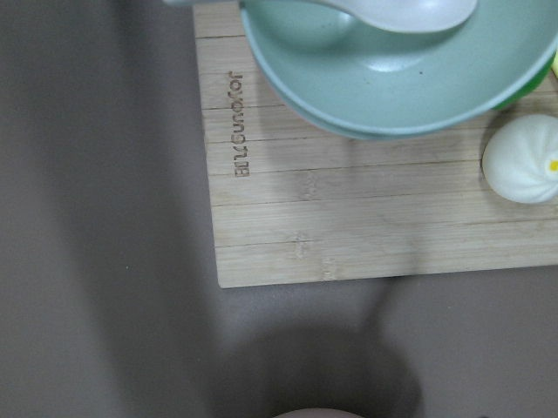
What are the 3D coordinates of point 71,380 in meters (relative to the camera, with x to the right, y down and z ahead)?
(-0.173, 0.143, 0.332)

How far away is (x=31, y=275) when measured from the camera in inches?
12.21

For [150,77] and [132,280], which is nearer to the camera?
[150,77]

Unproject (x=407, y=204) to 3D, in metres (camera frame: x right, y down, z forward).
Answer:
(0.093, -0.003, 0.294)

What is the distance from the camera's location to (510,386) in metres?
0.349

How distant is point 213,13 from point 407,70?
5.14 inches

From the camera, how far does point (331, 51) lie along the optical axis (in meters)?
0.216

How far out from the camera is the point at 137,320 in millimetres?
322

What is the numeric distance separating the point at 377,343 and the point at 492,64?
0.779ft

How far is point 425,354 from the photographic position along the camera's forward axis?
33.9 cm

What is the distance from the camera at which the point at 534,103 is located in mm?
280

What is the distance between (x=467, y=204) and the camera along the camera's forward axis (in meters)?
0.296

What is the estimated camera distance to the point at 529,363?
0.344 metres

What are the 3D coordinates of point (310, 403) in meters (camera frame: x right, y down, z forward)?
(0.026, 0.168, 0.345)

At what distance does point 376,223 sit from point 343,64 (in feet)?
0.411

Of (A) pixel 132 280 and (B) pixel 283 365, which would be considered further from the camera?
(B) pixel 283 365

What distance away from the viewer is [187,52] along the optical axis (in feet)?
0.907

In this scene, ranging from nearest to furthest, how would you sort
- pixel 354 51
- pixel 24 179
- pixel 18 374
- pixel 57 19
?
pixel 354 51, pixel 57 19, pixel 24 179, pixel 18 374

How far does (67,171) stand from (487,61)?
0.274 meters

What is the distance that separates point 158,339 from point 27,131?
0.604ft

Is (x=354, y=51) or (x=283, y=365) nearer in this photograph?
(x=354, y=51)

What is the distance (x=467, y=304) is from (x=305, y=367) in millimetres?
143

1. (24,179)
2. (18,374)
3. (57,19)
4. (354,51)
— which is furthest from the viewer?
(18,374)
